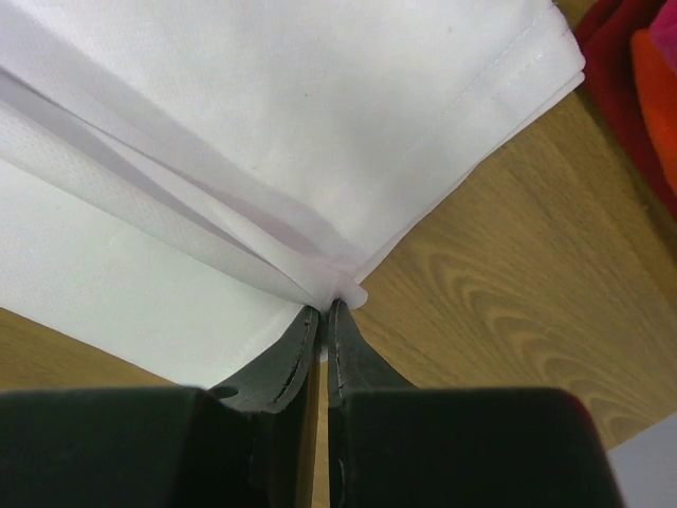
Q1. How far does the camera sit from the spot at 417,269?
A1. The camera is 6.8in from the spot at 417,269.

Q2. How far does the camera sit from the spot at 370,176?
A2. The camera is 5.8in from the spot at 370,176.

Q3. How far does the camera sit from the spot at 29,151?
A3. The camera is 4.9in from the spot at 29,151.

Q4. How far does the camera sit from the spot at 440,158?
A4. The camera is 5.6in from the spot at 440,158.

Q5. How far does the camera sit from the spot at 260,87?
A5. The camera is 5.0in from the spot at 260,87.

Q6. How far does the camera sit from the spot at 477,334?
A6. The camera is 7.7in from the spot at 477,334.

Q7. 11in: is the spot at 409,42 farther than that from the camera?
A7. No

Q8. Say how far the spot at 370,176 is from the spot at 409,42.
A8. Straight line: 1.7in.

